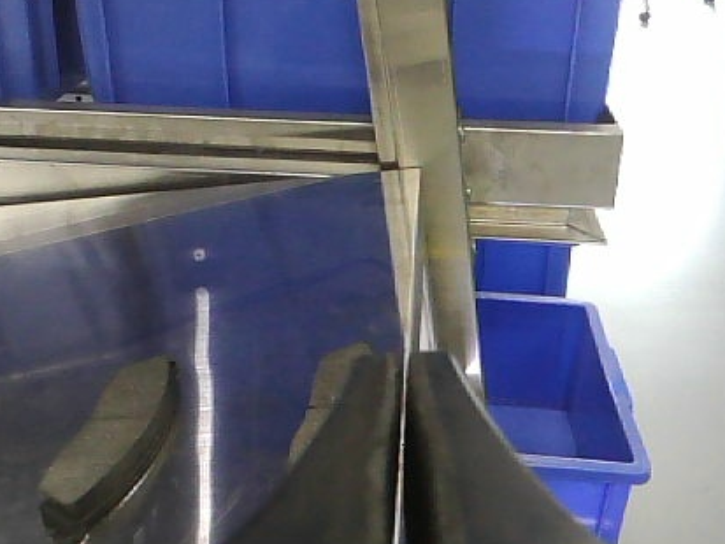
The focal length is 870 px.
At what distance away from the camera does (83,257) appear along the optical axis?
1.954 feet

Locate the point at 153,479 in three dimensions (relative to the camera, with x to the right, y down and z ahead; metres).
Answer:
(-0.088, 0.087, 0.383)

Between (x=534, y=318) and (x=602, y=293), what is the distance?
884mm

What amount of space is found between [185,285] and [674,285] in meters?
1.773

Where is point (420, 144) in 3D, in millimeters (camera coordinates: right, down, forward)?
(44, -97, 653)

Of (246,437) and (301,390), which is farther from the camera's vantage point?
(301,390)

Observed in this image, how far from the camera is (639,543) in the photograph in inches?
56.01

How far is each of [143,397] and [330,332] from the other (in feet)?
0.338

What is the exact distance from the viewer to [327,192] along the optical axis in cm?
64.2

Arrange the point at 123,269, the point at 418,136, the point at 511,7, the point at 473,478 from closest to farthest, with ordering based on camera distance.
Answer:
the point at 473,478 → the point at 123,269 → the point at 418,136 → the point at 511,7

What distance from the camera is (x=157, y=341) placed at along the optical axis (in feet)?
1.590

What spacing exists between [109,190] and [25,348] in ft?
0.774

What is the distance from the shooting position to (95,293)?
54.5 cm

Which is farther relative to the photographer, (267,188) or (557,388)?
(557,388)

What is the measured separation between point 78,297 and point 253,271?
10.6cm

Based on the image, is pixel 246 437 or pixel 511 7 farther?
pixel 511 7

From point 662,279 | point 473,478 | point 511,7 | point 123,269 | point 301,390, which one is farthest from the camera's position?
point 662,279

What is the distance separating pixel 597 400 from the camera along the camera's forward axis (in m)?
1.175

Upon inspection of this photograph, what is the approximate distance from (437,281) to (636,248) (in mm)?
1691

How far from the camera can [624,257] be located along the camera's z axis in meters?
2.233

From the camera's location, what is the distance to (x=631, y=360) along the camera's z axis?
184.1 centimetres

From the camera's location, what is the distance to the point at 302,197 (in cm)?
63.8

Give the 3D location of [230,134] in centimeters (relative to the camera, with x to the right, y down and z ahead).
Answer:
(-10.8, -11.4, 71.3)
